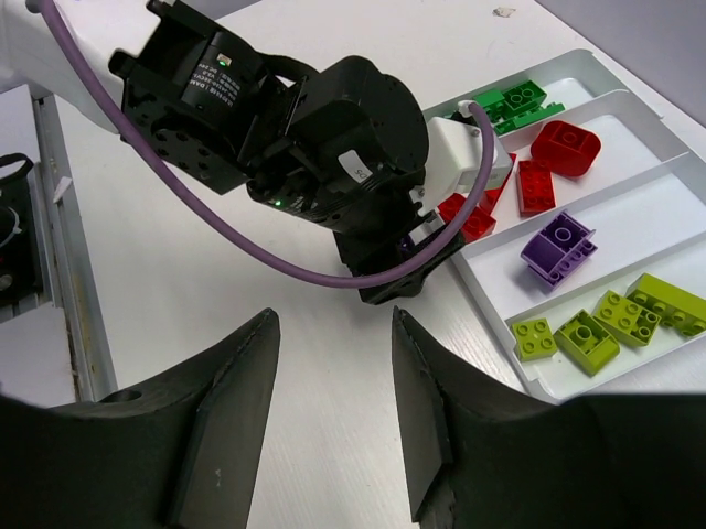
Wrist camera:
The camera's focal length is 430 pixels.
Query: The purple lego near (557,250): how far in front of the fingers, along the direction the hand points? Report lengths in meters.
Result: The remaining forward travel before the fingers are even with the purple lego near (557,250) is 0.170 meters.
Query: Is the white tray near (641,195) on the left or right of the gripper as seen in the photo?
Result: Aligning the TCP with the white tray near (641,195) requires a shift to the right.
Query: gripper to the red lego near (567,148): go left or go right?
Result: From the hand's current position, the red lego near (567,148) is to the right.
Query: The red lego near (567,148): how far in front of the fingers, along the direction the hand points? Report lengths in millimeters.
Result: The forward distance from the fingertips along the tool axis to the red lego near (567,148) is 296 millimeters.
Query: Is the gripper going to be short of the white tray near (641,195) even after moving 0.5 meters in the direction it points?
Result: No.
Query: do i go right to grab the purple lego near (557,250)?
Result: Yes.
